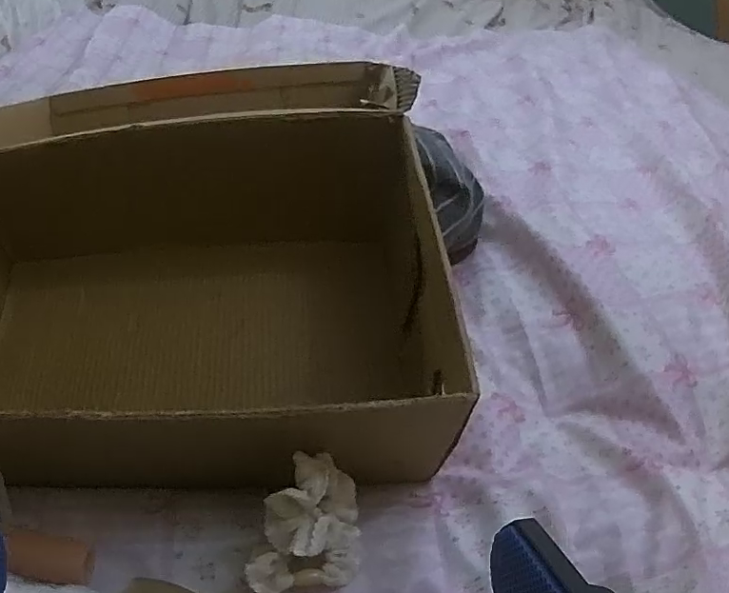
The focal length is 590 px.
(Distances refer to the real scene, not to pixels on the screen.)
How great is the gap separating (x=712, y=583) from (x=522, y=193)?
1.153 ft

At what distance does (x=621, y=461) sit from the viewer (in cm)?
29.0

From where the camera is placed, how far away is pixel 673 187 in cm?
51.0

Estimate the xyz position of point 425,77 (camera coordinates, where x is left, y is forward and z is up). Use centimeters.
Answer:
(-9.0, 74.1, 29.0)

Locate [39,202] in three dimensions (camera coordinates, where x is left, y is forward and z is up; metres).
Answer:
(0.208, 0.336, 0.066)

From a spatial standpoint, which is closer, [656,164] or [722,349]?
[722,349]

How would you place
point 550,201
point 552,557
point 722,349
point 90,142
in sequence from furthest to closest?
point 550,201, point 722,349, point 90,142, point 552,557

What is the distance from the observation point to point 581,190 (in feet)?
1.655

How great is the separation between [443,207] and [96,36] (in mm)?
676

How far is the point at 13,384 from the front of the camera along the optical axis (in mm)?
314

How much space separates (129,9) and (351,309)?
2.605ft

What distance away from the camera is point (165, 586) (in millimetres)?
227

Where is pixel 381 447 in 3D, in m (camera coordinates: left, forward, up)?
(-0.008, 0.250, -0.065)

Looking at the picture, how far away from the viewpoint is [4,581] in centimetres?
8.8

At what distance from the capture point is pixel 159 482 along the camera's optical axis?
0.264 m

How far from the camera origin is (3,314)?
347 mm

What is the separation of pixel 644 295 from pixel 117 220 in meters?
0.368

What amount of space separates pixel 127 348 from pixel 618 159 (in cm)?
50.5

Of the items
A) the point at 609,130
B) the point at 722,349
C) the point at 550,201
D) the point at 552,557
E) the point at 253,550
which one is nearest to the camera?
the point at 552,557

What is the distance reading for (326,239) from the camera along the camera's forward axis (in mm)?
401

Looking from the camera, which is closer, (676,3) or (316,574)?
(316,574)

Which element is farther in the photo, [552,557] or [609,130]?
[609,130]

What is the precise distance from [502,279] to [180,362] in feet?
0.770
